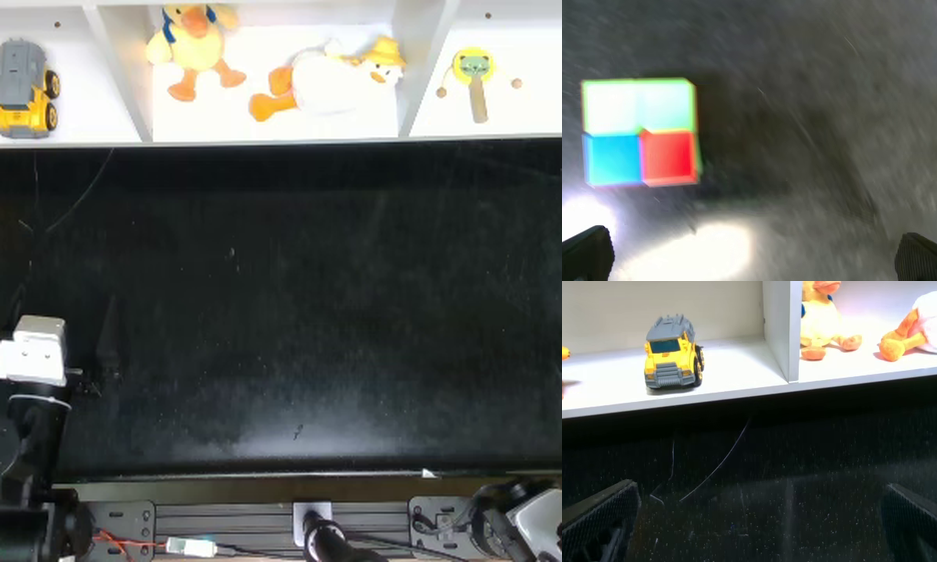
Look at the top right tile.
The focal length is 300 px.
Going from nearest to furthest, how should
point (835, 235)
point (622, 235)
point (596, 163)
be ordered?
point (596, 163) → point (622, 235) → point (835, 235)

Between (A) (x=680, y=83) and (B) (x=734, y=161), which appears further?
(B) (x=734, y=161)

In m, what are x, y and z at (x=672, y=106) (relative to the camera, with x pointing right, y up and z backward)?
(-0.037, 0.016, -0.146)

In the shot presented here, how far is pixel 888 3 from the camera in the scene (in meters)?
0.224

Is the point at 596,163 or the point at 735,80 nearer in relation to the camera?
the point at 596,163

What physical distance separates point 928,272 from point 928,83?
7.48 inches

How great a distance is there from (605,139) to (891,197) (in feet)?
0.633

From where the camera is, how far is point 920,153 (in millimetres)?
223

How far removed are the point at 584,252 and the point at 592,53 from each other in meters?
0.147

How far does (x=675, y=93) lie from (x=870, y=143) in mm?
145

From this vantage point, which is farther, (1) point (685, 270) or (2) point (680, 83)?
(1) point (685, 270)

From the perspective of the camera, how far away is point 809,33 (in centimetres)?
21.3

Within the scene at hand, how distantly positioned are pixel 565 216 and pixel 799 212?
14.8 cm

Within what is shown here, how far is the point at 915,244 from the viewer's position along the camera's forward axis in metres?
0.087

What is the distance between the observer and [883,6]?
0.223 meters

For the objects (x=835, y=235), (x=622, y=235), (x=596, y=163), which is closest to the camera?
(x=596, y=163)

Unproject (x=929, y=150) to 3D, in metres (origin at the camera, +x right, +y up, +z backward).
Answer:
(0.137, -0.008, -0.224)

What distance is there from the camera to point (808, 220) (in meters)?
0.207

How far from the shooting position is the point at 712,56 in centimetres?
20.1

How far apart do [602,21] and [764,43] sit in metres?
0.105

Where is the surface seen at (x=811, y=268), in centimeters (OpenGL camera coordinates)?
(4.3, -8.9, -20.5)

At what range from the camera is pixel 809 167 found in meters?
0.209

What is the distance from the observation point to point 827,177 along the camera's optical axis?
0.211 meters
